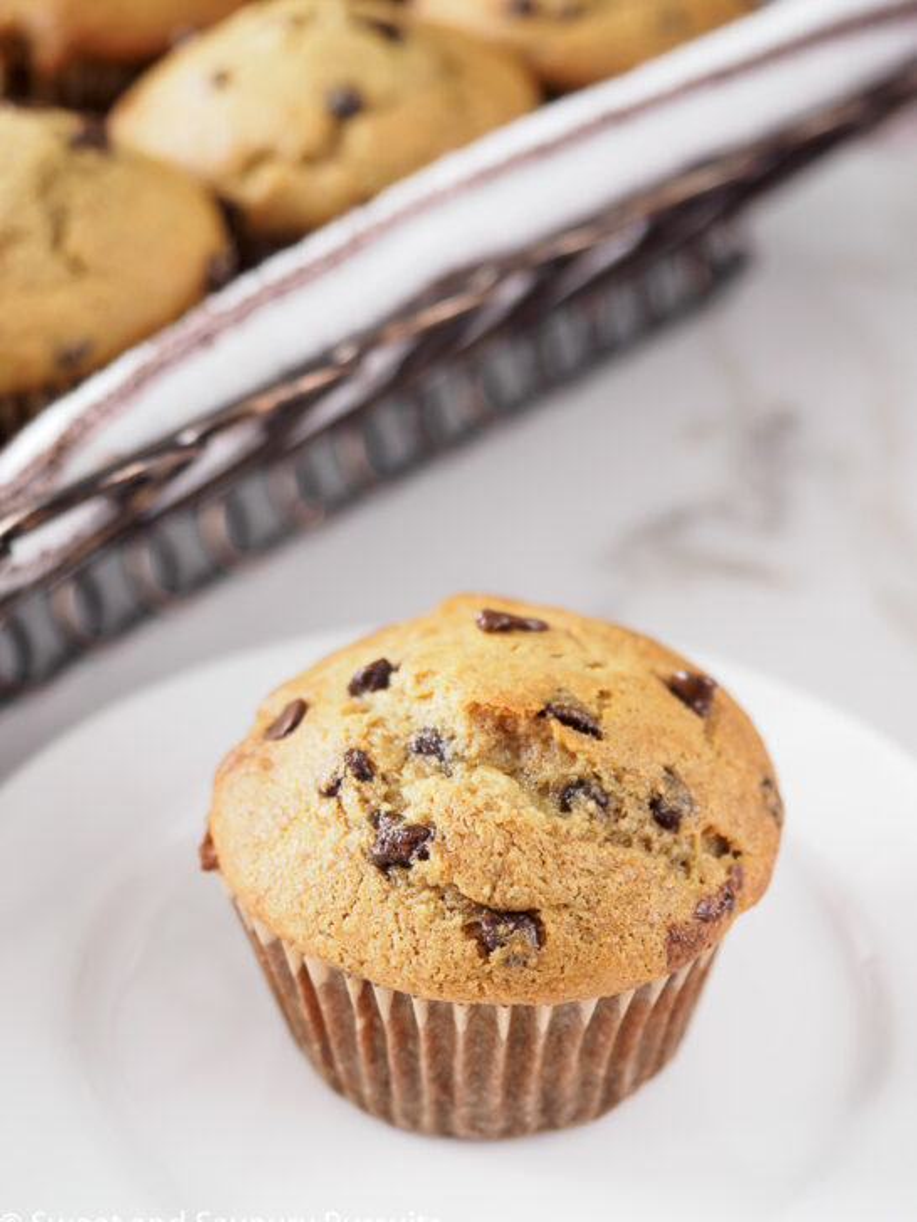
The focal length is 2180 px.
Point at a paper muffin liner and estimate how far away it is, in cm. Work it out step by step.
Location: (476, 1046)
Endpoints: (291, 1029), (667, 1060)
Apparent size = √((667 - 291)² + (1060 - 1029)²) = 377 px
Real size ≈ 5.1 cm
Distance from the camera = focal length · real size / apparent size = 2180 · 5.1 / 377 = 29.5 cm
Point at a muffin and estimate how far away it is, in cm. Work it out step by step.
Location: (492, 863)
Endpoints: (271, 979), (749, 722)
Apparent size = √((749 - 271)² + (979 - 722)²) = 543 px
Real size ≈ 7.2 cm
Distance from the camera = focal length · real size / apparent size = 2180 · 7.2 / 543 = 28.9 cm
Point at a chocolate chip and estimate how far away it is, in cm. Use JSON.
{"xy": [508, 623], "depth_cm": 30.4}
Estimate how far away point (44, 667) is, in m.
0.388
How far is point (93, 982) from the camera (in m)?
0.310
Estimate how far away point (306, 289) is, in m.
0.352
